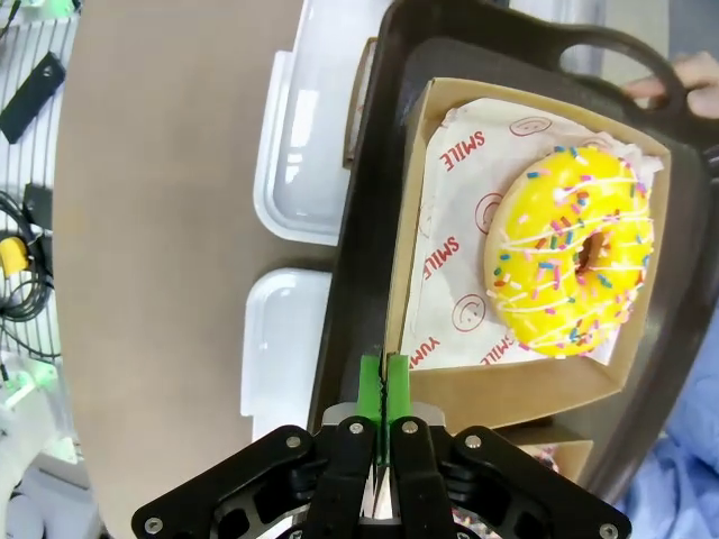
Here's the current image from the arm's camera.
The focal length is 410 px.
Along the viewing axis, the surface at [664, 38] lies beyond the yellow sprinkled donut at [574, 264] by 23.3 centimeters.
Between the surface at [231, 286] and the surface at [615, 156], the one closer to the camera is the surface at [615, 156].
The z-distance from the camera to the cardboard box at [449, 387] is 17.1 centimeters.
